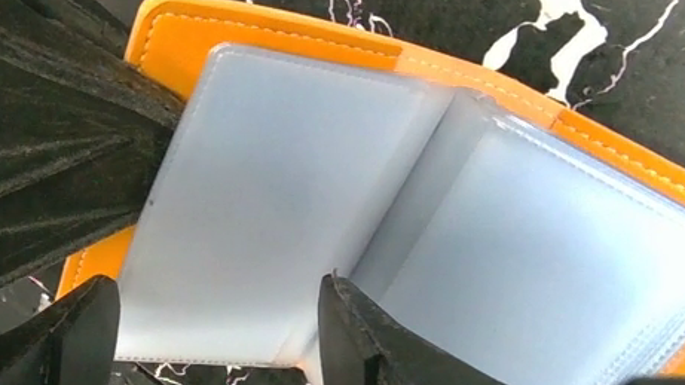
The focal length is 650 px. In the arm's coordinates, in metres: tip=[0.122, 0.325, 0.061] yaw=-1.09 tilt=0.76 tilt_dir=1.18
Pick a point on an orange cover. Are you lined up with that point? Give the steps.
Orange cover: at (187, 21)
Going straight down, the gripper lands at: (230, 278)
Offset right in the picture ≈ 0.003 m
Offset up in the picture ≈ 0.060 m
Picture right, in the arm's axes = (cos(yaw), sin(yaw)) = (cos(-1.09), sin(-1.09)) = (0.462, -0.887)
Picture up, in the arm's axes = (-sin(yaw), cos(yaw)) = (0.887, 0.462)
Move = offset right * picture right + offset up * picture up = 0.003 * (0.462, -0.887) + 0.060 * (0.887, 0.462) = (0.055, 0.025) m
Target = tip + move = (0.122, 0.325) + (0.055, 0.025) = (0.177, 0.350) m
Length of the move = sqrt(0.055^2 + 0.025^2) = 0.060 m
Lined up (within 0.02 m)? 0.060 >= 0.02, so no
